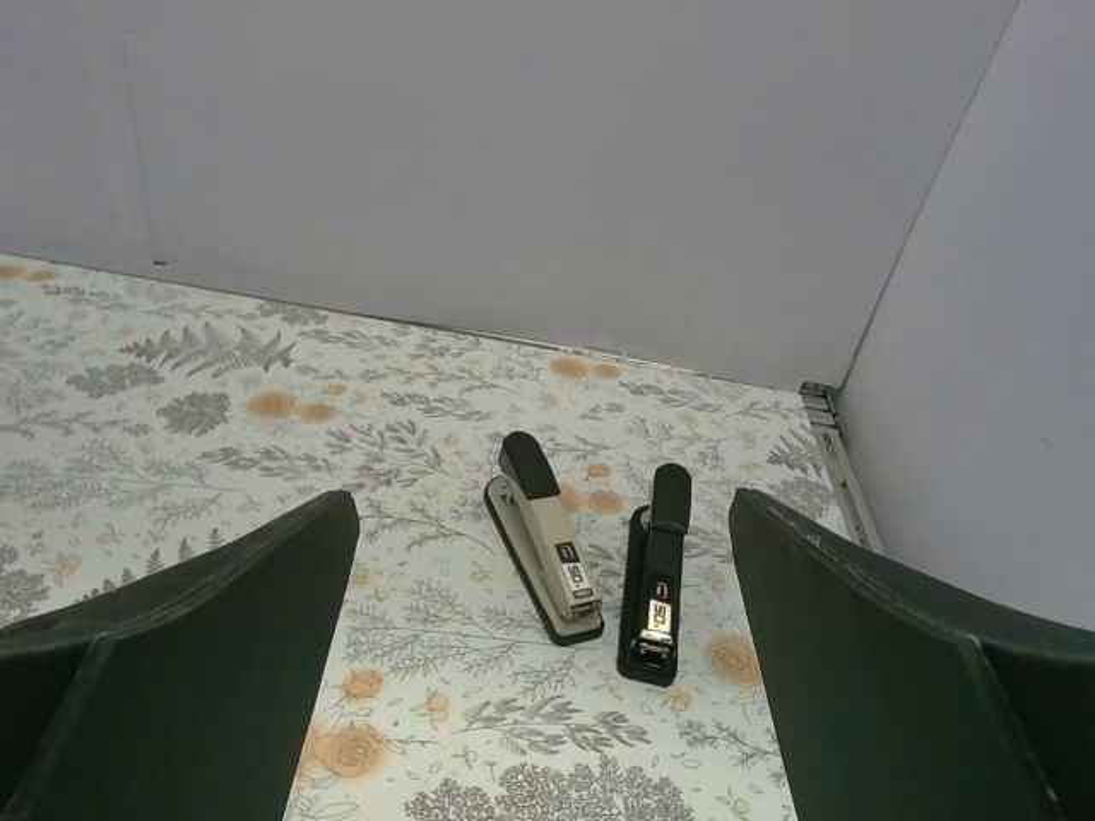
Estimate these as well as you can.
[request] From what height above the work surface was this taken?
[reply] It's 14.3 inches up.
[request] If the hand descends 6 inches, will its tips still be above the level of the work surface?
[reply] Yes.
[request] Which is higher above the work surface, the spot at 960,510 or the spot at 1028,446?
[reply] It's the spot at 1028,446.
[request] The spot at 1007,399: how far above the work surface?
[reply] It's 5.9 inches up.
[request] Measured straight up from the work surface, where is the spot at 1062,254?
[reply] Its height is 9.6 inches.
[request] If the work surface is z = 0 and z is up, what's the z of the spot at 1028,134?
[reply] It's 11.6 inches up.
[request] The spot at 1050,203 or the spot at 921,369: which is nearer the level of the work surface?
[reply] The spot at 921,369 is lower.
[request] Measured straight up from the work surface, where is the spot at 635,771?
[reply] It's 0.0 inches up.
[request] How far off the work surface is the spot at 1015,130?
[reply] Its height is 11.6 inches.
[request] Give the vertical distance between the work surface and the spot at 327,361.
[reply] Its height is 0.0 inches.
